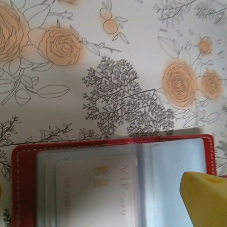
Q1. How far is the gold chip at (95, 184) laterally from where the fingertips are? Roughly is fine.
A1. Lining my fingers up with the gold chip at (95, 184) takes a sideways move of 3 mm right.

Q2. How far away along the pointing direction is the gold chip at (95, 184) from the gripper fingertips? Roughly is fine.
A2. The along-axis distance from the fingertips to the gold chip at (95, 184) works out to 11 mm.

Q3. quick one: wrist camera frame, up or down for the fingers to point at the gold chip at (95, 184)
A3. As shown by the wrist cam, the gripper reaches the gold chip at (95, 184) in aim by moving down.

